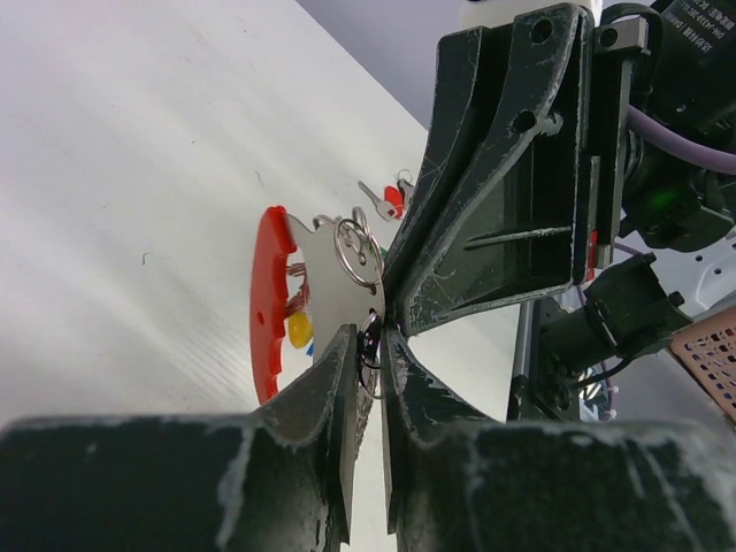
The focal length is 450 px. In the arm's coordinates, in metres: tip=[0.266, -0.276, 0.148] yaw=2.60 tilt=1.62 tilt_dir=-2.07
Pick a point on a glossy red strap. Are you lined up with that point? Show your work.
Glossy red strap: at (274, 242)
Going straight down, the gripper lands at: (368, 333)
Error right in the image ≈ -0.031 m
Error up in the image ≈ 0.046 m
Image right, in the arm's axes = (cos(yaw), sin(yaw)) = (cos(2.60), sin(2.60)) = (-0.857, 0.516)
Image up, in the arm's axes = (-sin(yaw), cos(yaw)) = (-0.516, -0.857)
Move = error right · image right + error up · image up = -0.031 · (-0.857, 0.516) + 0.046 · (-0.516, -0.857) = (0.003, -0.055) m
Target = tip + move = (0.266, -0.276) + (0.003, -0.055) = (0.269, -0.331) m
Distance to move = √(0.003² + (-0.055)²) = 0.055 m
Lined up (within 0.02 m)? 0.055 ≥ 0.02, so no
